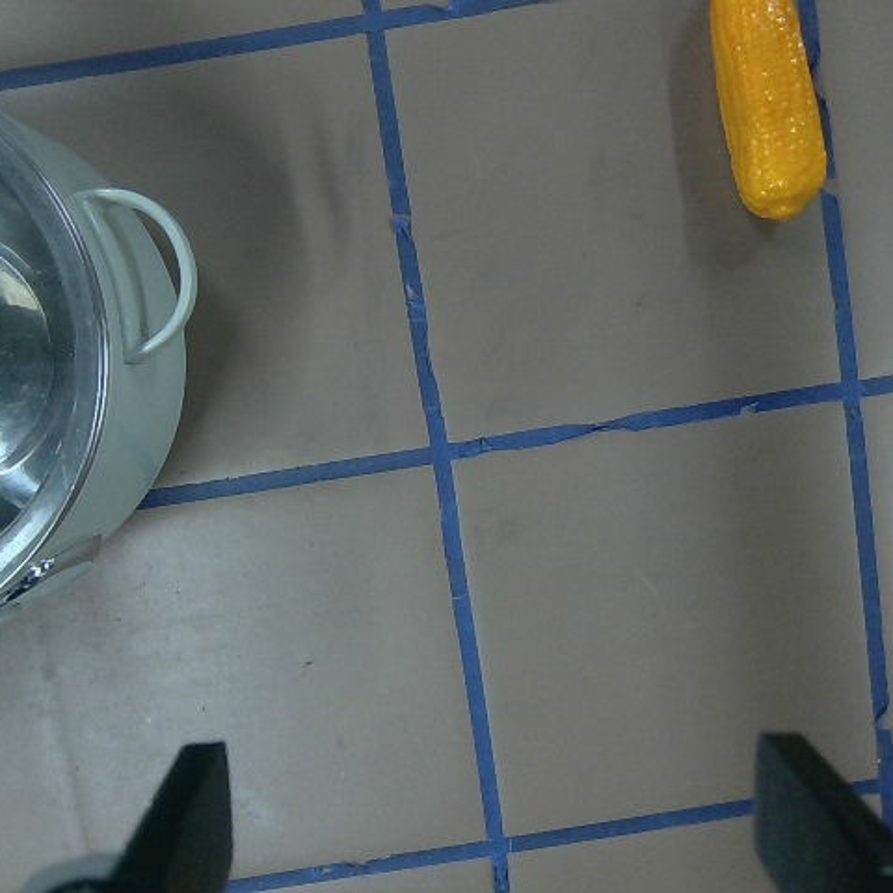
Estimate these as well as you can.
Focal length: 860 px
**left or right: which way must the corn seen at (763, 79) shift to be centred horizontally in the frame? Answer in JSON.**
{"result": "left"}

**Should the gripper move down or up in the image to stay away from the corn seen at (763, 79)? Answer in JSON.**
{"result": "down"}

